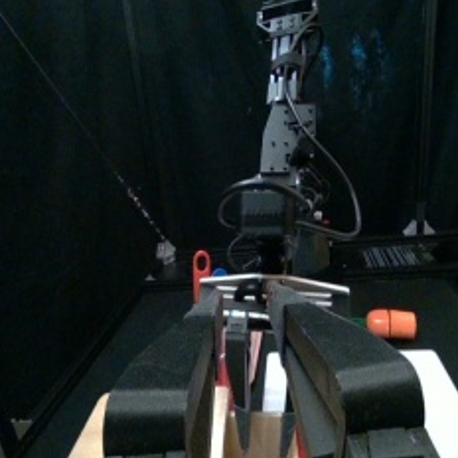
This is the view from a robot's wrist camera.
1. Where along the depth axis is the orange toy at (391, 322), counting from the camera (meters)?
Roughly 0.518m
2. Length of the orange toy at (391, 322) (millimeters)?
Roughly 78mm
